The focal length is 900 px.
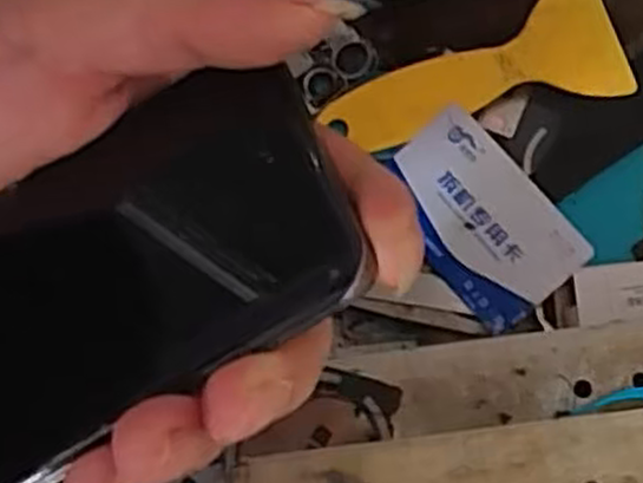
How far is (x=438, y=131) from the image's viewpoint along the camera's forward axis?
37.5cm

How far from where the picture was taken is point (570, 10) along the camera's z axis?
36.7cm

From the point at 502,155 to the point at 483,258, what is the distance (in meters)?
0.044

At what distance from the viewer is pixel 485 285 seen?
0.363 m

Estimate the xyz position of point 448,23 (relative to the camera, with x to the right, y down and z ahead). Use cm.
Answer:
(5.6, -9.7, 39.1)

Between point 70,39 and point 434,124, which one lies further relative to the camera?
point 434,124

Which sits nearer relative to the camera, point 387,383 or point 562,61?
point 387,383

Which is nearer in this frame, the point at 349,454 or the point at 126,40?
the point at 126,40

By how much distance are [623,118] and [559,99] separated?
30 millimetres

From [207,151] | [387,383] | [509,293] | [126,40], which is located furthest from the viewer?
[509,293]

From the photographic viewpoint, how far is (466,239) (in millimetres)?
369

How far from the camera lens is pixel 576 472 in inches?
9.39

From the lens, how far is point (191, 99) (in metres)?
0.215

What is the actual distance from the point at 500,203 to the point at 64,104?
0.702ft

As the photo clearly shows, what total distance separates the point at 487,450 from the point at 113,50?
140mm

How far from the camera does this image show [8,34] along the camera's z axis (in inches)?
7.59

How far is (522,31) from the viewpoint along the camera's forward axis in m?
0.375

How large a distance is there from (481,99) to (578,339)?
118mm

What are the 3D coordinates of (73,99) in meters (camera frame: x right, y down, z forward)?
(-0.053, -0.031, 0.198)

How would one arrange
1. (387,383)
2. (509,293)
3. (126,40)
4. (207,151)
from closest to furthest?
(126,40) < (207,151) < (387,383) < (509,293)

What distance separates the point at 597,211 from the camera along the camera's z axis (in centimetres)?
36.8

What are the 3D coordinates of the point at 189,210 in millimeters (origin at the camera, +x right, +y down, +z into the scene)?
(-34, -8, 236)

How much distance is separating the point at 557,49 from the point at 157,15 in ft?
0.738
